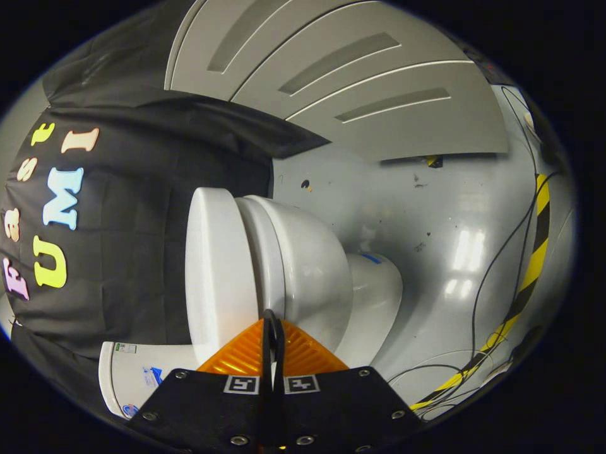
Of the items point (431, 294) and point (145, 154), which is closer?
point (431, 294)

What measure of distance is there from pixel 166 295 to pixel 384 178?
1.090 meters

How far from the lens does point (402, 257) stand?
41.9 cm

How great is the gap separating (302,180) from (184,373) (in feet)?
2.664

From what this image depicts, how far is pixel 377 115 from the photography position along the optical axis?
25.7 centimetres

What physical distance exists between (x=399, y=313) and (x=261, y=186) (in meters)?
0.960

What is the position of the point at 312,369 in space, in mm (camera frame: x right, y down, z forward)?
(7, 78, 77)

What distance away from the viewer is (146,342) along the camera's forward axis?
71.4 cm

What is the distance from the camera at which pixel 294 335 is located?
0.363 ft

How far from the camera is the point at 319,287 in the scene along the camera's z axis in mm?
162

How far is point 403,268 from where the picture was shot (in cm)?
41.0

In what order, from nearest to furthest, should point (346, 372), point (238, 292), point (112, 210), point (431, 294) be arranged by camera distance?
point (346, 372) < point (238, 292) < point (431, 294) < point (112, 210)

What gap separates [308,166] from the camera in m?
0.785

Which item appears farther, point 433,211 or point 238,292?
point 433,211

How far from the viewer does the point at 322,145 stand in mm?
766

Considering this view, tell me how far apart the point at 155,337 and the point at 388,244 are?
1213mm

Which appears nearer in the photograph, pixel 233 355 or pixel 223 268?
pixel 233 355

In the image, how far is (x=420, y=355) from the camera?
312 mm

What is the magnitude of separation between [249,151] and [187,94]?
50.1 centimetres

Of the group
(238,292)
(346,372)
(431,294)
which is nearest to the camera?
(346,372)

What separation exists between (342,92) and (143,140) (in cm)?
105.7

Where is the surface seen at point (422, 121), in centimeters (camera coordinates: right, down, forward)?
(18.7, -18.2, 23.3)

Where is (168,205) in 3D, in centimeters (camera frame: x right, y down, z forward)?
(-64.1, -12.5, 83.9)
